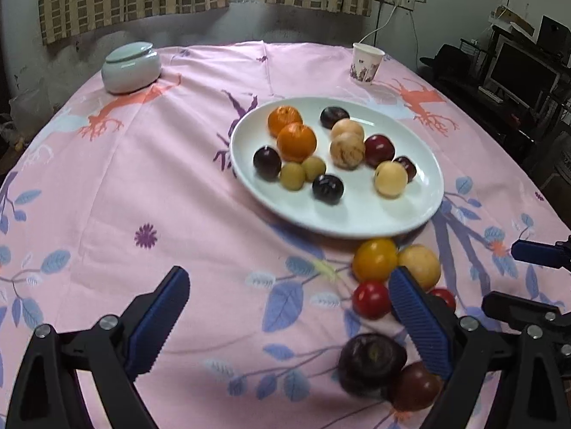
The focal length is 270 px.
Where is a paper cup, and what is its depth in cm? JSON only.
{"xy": [368, 57], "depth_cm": 48.1}
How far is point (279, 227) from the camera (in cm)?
24.4
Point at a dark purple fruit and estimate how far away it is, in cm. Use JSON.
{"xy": [267, 161], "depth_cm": 26.6}
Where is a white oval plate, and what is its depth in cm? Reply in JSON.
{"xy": [363, 215], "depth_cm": 26.4}
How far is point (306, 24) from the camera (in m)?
1.046
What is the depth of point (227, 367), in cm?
15.5
